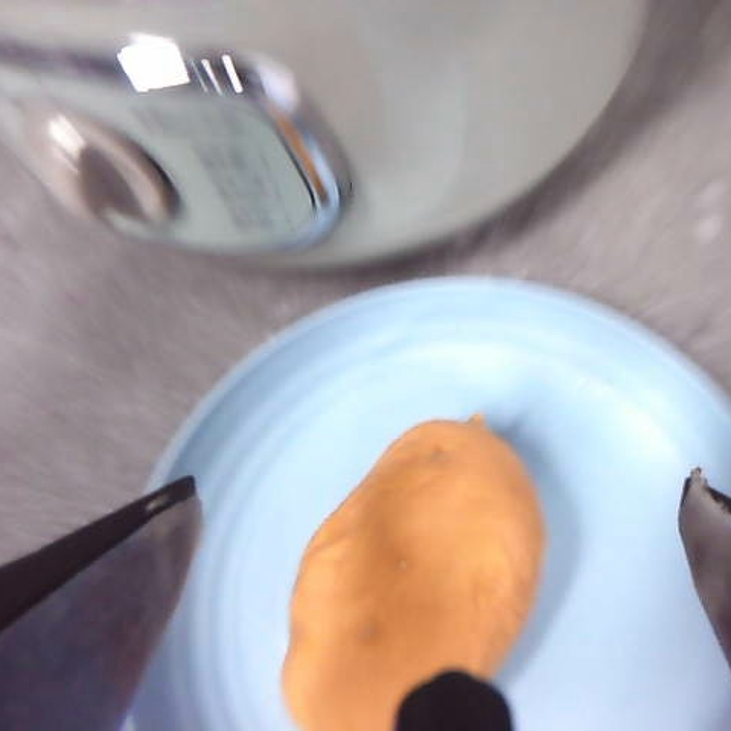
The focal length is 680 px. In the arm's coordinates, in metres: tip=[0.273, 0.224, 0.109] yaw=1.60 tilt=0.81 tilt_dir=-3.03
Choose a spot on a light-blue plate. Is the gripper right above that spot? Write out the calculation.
Light-blue plate: pixel (608, 414)
Spot straight below the gripper: (453, 537)
Gap right in the image ~ 0.049 m
Gap up in the image ~ 0.051 m
Image right, in the arm's axes = (cos(yaw), sin(yaw)) = (cos(1.60), sin(1.60)) = (-0.029, 1.000)
Image up, in the arm's axes = (-sin(yaw), cos(yaw)) = (-1.000, -0.029)
Move = gap right * image right + gap up * image up = 0.049 * (-0.029, 1.000) + 0.051 * (-1.000, -0.029) = (-0.052, 0.048) m
Goal = tip + move = (0.273, 0.224) + (-0.052, 0.048) = (0.221, 0.272) m
Length of the move = sqrt((-0.052)**2 + 0.048**2) = 0.071 m
Lined up (within 0.02 m)? 0.071 >= 0.02, so no
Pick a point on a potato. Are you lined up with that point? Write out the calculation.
Potato: pixel (419, 577)
Spot straight below the gripper: (453, 537)
Gap right in the image ~ -0.008 m
Gap up in the image ~ -0.010 m
Image right, in the arm's axes = (cos(yaw), sin(yaw)) = (cos(1.60), sin(1.60)) = (-0.029, 1.000)
Image up, in the arm's axes = (-sin(yaw), cos(yaw)) = (-1.000, -0.029)
Move = gap right * image right + gap up * image up = -0.008 * (-0.029, 1.000) + (-0.010) * (-1.000, -0.029) = (0.010, -0.008) m
Goal = tip + move = (0.273, 0.224) + (0.010, -0.008) = (0.283, 0.216) m
Length of the move = sqrt(0.010**2 + (-0.008)**2) = 0.013 m
Lined up (within 0.02 m)? 0.013 < 0.02, so yes
